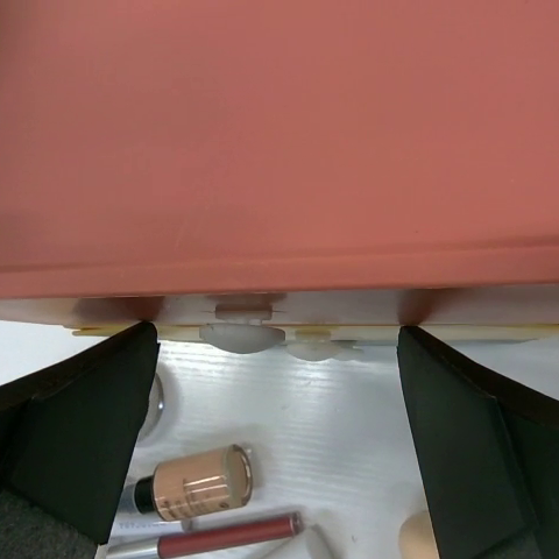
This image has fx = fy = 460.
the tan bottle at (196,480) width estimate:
34 millimeters.
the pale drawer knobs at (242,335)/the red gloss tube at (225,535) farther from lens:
The red gloss tube.
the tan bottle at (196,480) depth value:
268 millimeters.
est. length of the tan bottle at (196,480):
79 millimeters.
